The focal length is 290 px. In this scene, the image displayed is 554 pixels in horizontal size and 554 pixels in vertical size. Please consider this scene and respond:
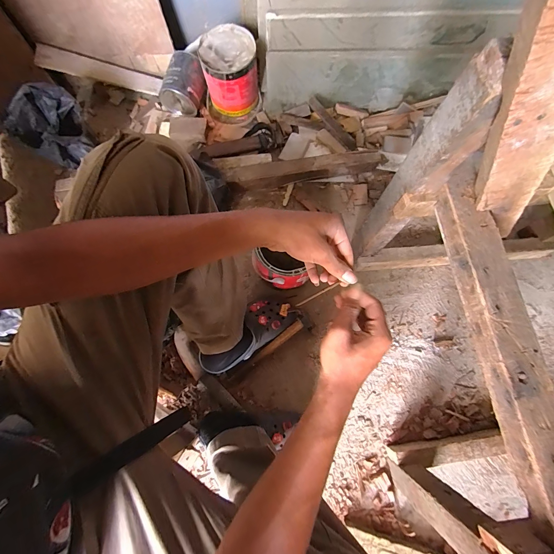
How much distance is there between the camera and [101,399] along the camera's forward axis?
0.361 metres

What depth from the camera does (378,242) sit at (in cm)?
64.9

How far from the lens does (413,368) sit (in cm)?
71.9

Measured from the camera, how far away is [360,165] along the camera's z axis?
0.780 m

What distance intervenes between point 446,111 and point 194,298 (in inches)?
16.82

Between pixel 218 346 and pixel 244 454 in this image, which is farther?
pixel 218 346

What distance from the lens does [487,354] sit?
386 millimetres

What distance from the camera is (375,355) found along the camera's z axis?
0.323m

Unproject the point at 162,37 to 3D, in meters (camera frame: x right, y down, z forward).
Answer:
(-0.321, -0.673, 0.810)

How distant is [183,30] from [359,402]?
45.43 inches

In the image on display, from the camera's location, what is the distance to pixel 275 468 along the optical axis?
311mm

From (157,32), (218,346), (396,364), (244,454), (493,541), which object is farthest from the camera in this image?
(157,32)

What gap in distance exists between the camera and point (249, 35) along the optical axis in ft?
2.517

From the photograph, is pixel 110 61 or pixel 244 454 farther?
pixel 110 61

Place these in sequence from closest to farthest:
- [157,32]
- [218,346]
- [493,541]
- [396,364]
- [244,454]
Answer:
[493,541]
[244,454]
[218,346]
[396,364]
[157,32]

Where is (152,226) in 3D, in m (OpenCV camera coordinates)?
(-0.129, -0.052, 0.299)

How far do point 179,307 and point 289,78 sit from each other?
0.741 m

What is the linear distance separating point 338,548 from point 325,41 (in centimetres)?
107.4

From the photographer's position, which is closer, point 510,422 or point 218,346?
point 510,422

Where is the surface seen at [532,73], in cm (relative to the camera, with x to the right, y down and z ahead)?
(19.4, -15.4, 21.9)

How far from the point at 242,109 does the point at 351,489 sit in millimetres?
1044

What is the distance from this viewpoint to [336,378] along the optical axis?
323 millimetres

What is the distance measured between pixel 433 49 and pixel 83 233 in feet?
3.343
